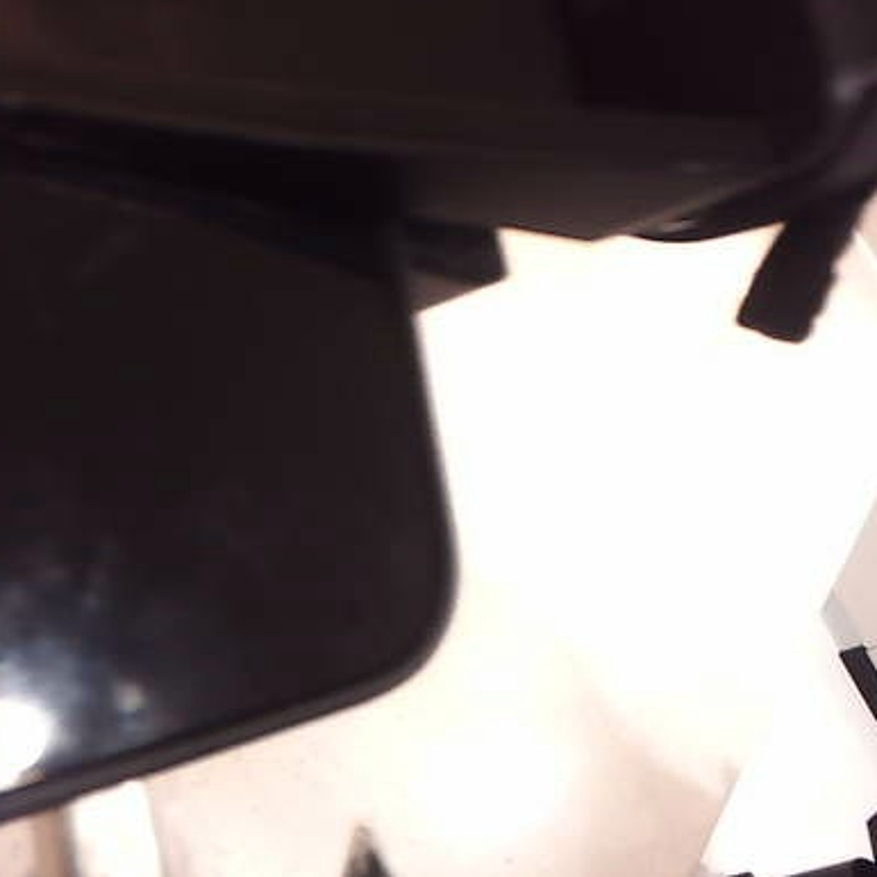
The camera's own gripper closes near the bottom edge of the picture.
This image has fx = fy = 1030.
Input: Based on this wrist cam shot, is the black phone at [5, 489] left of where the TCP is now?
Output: Yes
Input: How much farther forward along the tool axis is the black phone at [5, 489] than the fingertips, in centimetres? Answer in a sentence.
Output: Looking down the gripper's axis, the fingertips are behind the black phone at [5, 489] by 0.7 centimetres.
